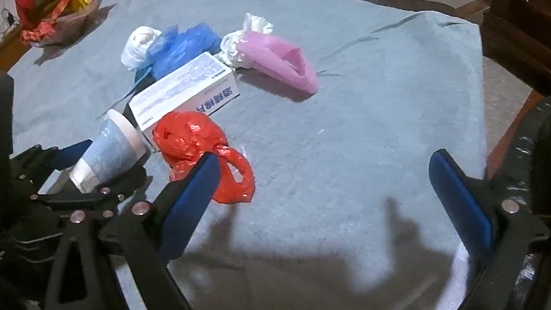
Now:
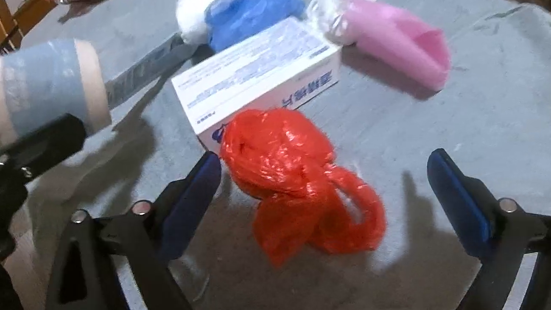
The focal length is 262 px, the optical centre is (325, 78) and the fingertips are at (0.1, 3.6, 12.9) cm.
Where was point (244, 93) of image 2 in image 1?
[171, 104]
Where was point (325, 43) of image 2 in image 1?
[224, 68]
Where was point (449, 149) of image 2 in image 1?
[312, 133]
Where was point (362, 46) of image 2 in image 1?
[255, 67]
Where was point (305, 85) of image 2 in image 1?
[211, 97]
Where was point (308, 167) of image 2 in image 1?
[201, 143]
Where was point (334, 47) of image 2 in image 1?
[229, 70]
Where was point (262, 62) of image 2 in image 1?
[183, 84]
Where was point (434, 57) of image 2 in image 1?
[298, 68]
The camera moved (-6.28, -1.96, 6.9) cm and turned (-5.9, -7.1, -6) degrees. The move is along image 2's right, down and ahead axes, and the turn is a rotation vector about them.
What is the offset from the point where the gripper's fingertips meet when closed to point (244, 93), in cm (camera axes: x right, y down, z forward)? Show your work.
Match in image 1: (171, 104)
Lens distortion: too large to triangulate
Depth by eye: about 14.2 cm
Right of the camera = (x - centre x) * depth / focal length = (244 - 325) * 14.2 / 262 = -4.4 cm
Down from the camera = (y - centre y) * depth / focal length = (93 - 78) * 14.2 / 262 = 0.8 cm
From the fingertips = (right, down, depth) - fingertips = (-4.4, 0.8, 14.2) - (0.1, 3.6, 12.9) = (-4.5, -2.8, 1.3) cm
Between the fingers? no
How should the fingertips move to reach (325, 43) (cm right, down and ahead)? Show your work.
Match in image 1: (224, 68)
Lens distortion: too large to triangulate
Depth by eye: about 17.0 cm
Right of the camera = (x - centre x) * depth / focal length = (325 - 325) * 17.0 / 262 = 0.0 cm
Down from the camera = (y - centre y) * depth / focal length = (43 - 78) * 17.0 / 262 = -2.3 cm
From the fingertips = (right, down, depth) - fingertips = (0.0, -2.3, 17.0) - (0.1, 3.6, 12.9) = (-0.1, -5.9, 4.1) cm
Between the fingers? no
